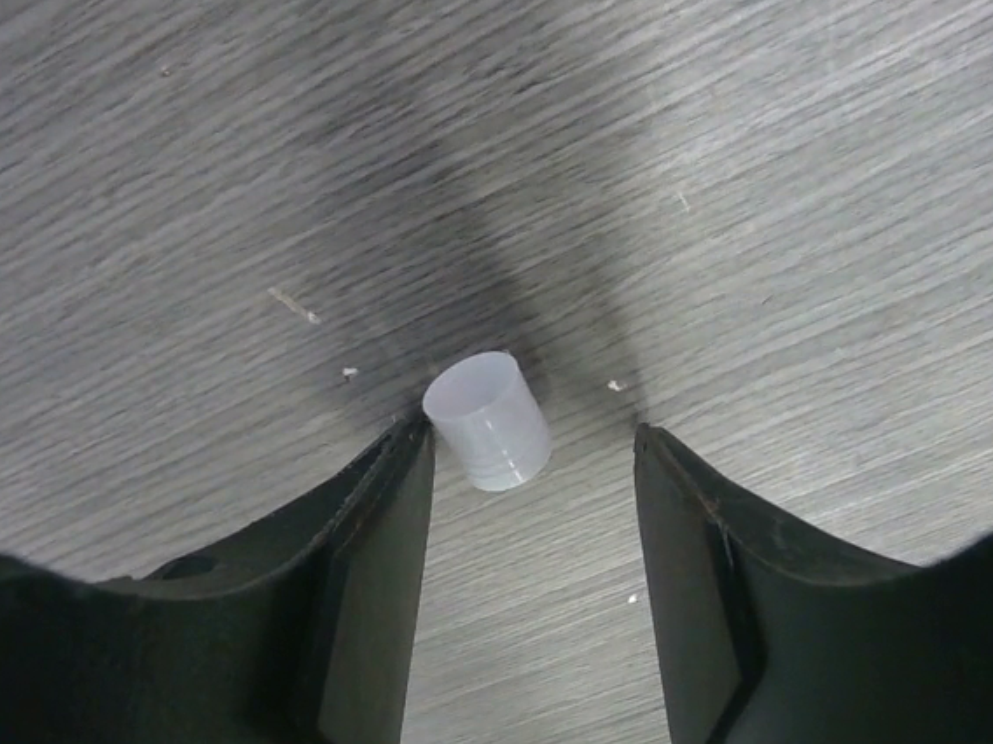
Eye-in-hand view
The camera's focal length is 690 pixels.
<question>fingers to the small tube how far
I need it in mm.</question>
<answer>Distance from the fingertips to the small tube: 23 mm.</answer>
